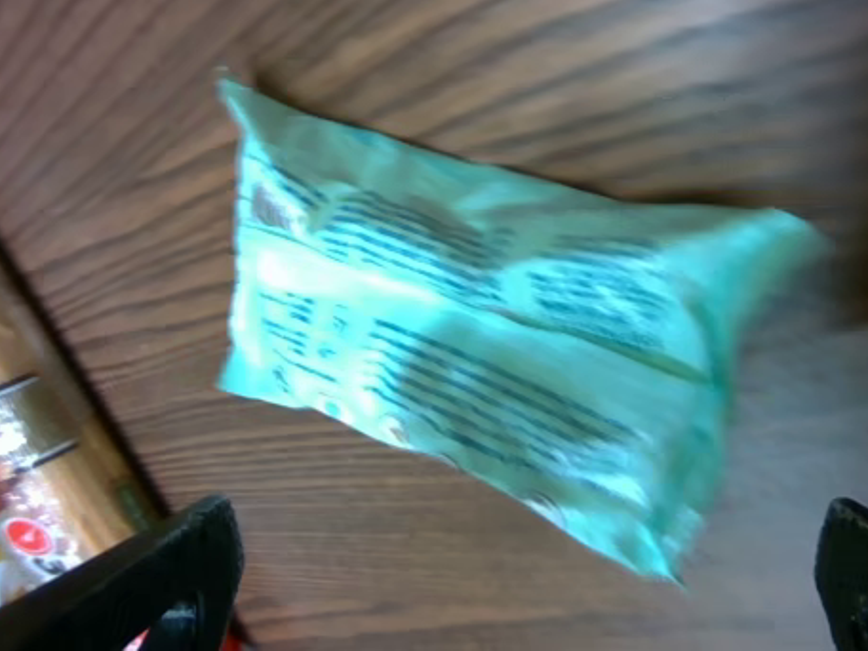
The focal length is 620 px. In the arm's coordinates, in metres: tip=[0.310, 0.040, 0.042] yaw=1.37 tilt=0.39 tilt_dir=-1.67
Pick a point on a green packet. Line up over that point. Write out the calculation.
Green packet: pixel (495, 315)
Going straight down, the gripper lands at: (572, 443)
Error right in the picture ≈ -0.019 m
Error up in the picture ≈ 0.019 m
Picture right, in the arm's axes = (cos(yaw), sin(yaw)) = (cos(1.37), sin(1.37)) = (0.199, 0.980)
Picture up, in the arm's axes = (-sin(yaw), cos(yaw)) = (-0.980, 0.199)
Move = error right * picture right + error up * picture up = -0.019 * (0.199, 0.980) + 0.019 * (-0.980, 0.199) = (-0.022, -0.015) m
Goal = tip + move = (0.310, 0.040) + (-0.022, -0.015) = (0.288, 0.025) m
Length of the move = sqrt((-0.022)^2 + (-0.015)^2) = 0.027 m
Lined up already (within 0.02 m)? 0.027 >= 0.02, so no
